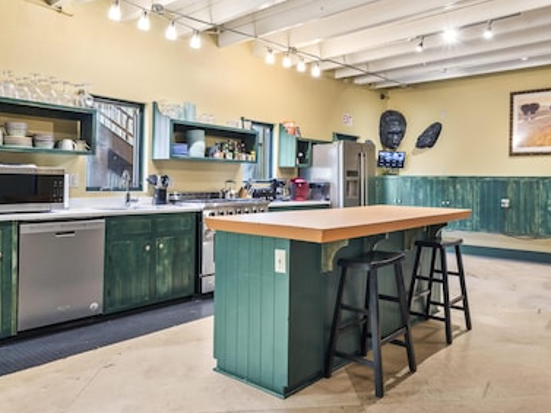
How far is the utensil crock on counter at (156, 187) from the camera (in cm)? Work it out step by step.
Opposite edges: (159, 174), (159, 204)
Real size ≈ 31.5 cm
Apparent size = 204 - 174 = 30 px
Focal length ≈ 440 px
Depth = focal length × real size / apparent size = 440 × 31.5 / 30 = 462.0 cm
